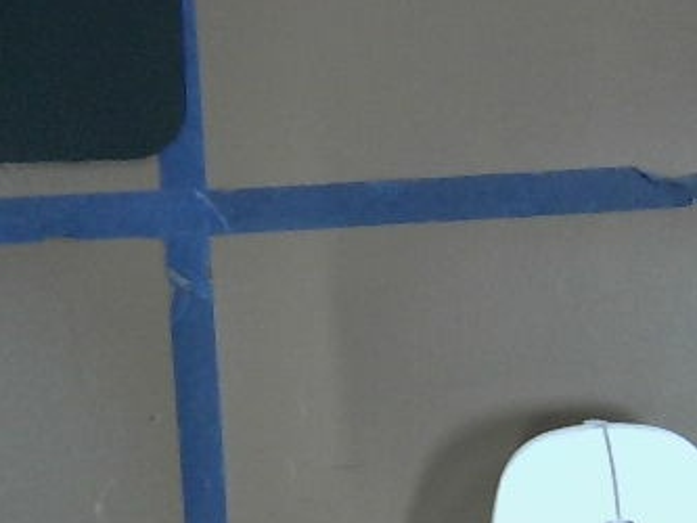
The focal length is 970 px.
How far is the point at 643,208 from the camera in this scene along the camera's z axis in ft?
0.737

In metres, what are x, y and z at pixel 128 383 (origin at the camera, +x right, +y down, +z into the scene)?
(-0.049, 0.027, 0.213)

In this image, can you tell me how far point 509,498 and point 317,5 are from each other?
0.114 meters

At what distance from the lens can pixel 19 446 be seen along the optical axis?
21.2 centimetres

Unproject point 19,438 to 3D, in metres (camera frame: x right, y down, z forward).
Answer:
(-0.074, 0.039, 0.211)

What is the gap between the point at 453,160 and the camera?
0.716ft

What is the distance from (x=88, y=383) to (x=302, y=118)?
0.075m

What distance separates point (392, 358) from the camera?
8.71 inches

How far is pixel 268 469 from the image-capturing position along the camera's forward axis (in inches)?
8.67

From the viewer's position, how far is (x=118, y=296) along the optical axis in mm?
211

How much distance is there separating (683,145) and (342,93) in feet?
0.257

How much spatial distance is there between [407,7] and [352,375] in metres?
0.082

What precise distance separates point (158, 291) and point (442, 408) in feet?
0.232

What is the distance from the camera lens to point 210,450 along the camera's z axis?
0.218 meters

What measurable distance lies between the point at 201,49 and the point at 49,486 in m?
0.103

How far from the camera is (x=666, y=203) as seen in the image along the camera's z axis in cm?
22.5

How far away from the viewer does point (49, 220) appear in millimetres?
208

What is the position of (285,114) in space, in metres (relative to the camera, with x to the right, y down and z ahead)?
(-0.014, -0.032, 0.212)
